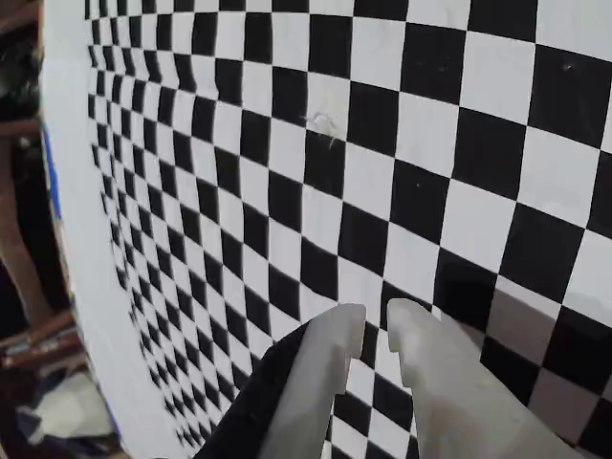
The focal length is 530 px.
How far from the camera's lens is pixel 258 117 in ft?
0.640

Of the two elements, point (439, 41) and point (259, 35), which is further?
point (259, 35)

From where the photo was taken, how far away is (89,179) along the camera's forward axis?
1.303 ft

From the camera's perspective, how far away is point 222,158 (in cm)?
22.2

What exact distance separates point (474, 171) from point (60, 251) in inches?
24.07

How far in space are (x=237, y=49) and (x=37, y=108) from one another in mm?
881

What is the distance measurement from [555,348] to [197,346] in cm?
23.7

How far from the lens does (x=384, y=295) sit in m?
0.170

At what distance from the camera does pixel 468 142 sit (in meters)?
0.132

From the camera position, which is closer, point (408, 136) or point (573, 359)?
point (573, 359)

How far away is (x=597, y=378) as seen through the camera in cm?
11.9

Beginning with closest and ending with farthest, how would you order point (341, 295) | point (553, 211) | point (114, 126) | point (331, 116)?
point (553, 211) < point (331, 116) < point (341, 295) < point (114, 126)

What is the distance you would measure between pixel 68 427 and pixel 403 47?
1393 mm

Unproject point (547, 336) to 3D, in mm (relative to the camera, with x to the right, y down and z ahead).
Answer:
(55, 30, 128)

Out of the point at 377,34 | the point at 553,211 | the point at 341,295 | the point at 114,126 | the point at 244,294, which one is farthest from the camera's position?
the point at 114,126

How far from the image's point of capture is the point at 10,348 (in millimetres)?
1053

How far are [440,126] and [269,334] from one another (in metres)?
0.136

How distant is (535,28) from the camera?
4.25 inches

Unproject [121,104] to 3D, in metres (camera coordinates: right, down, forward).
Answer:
(-0.141, -0.077, 0.299)

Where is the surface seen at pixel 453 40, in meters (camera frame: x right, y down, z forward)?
(0.028, -0.048, 0.126)

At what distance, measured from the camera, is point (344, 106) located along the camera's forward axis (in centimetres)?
16.1

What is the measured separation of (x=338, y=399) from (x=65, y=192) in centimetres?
42.0

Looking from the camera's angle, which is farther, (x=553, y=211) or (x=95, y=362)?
(x=95, y=362)
